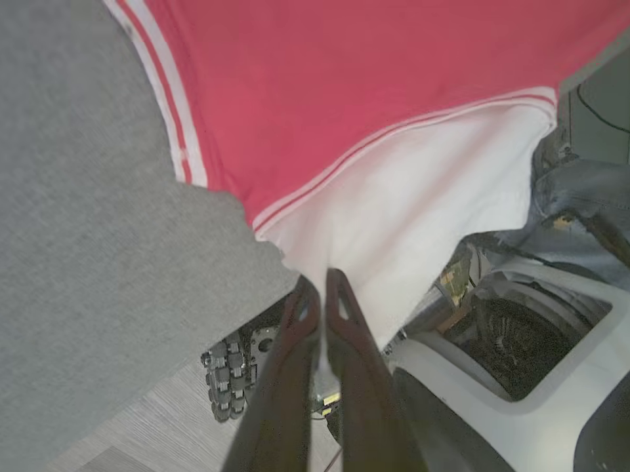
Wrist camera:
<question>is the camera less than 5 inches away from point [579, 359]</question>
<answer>no</answer>
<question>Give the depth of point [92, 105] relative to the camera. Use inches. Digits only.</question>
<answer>6</answer>
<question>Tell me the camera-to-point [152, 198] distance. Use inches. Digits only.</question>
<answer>7</answer>
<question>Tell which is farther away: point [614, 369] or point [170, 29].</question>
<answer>point [614, 369]</answer>
